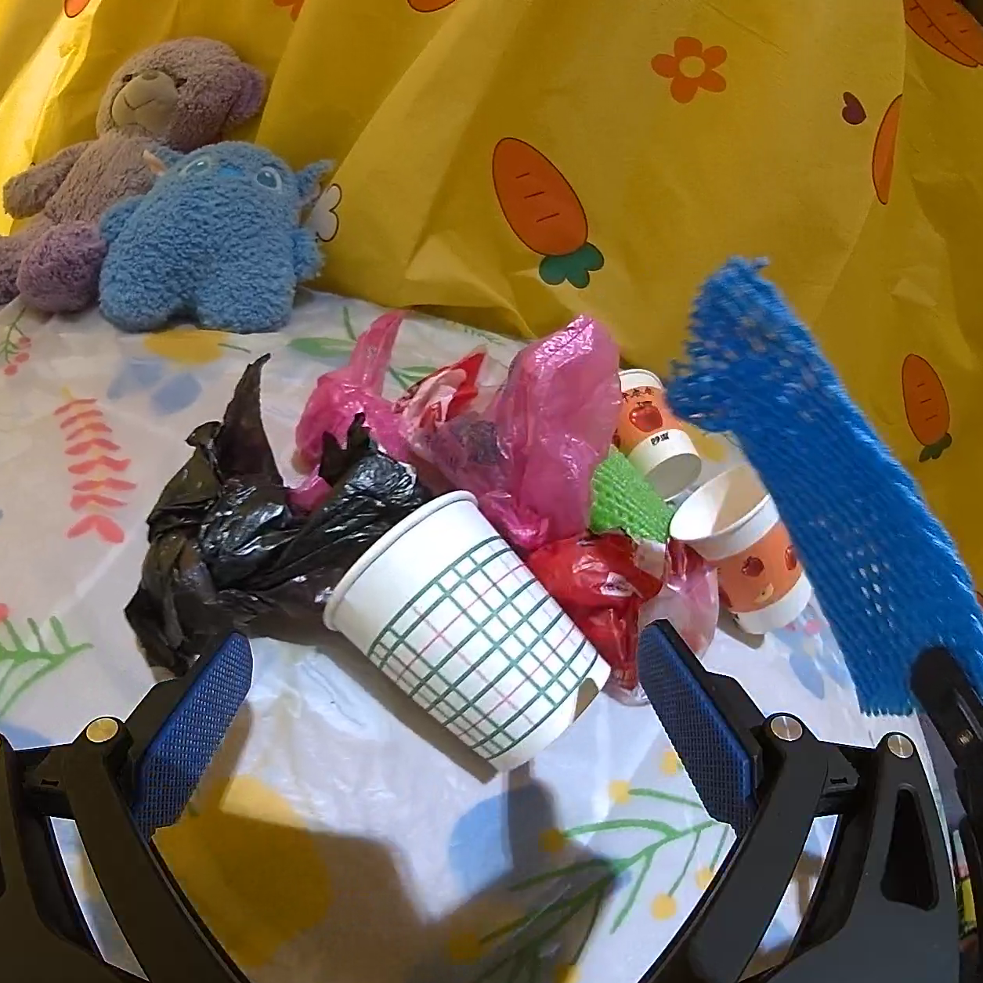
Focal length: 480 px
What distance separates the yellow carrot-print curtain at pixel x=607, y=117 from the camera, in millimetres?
325
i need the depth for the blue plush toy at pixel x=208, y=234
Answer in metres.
0.29
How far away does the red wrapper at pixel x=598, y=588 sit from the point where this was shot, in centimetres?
18
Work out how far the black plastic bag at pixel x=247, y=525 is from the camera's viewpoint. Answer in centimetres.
14
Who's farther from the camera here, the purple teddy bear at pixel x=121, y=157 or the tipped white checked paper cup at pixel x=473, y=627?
purple teddy bear
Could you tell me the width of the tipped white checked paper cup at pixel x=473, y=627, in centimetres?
5
